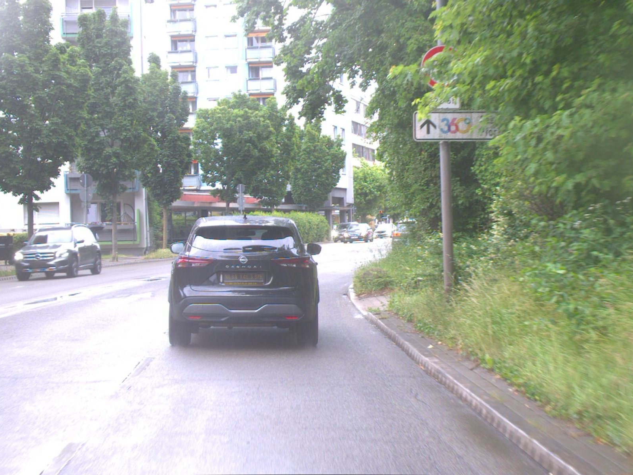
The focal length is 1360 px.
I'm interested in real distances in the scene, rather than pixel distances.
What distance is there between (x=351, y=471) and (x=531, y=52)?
7512 mm

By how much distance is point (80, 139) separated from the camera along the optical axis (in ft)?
161

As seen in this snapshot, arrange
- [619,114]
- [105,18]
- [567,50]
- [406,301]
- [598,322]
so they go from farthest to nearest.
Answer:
[105,18] → [406,301] → [567,50] → [619,114] → [598,322]

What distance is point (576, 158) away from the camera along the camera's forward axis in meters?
13.8

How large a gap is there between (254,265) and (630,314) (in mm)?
5673

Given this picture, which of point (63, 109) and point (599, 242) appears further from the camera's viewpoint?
point (63, 109)

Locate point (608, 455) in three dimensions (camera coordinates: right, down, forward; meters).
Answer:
(1.81, 1.34, 8.43)

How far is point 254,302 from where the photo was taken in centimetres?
1543

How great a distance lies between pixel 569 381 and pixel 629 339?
600mm

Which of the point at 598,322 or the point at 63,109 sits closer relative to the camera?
the point at 598,322

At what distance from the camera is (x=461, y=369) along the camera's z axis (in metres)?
14.1

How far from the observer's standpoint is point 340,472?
8.52m

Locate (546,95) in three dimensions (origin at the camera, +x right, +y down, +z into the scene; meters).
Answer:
(2.46, -1.51, 14.50)

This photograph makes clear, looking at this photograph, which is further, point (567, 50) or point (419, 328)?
point (419, 328)

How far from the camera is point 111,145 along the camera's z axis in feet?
197

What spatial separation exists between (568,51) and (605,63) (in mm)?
440

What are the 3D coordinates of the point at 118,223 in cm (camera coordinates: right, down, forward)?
(-905, -63, 6192)

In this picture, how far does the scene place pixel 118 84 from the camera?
6163cm

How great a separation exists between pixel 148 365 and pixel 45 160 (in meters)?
34.3

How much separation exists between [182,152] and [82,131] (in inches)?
766

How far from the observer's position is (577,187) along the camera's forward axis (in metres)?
13.7

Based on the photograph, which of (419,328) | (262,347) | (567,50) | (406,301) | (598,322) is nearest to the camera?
(598,322)

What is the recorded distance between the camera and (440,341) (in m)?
16.6
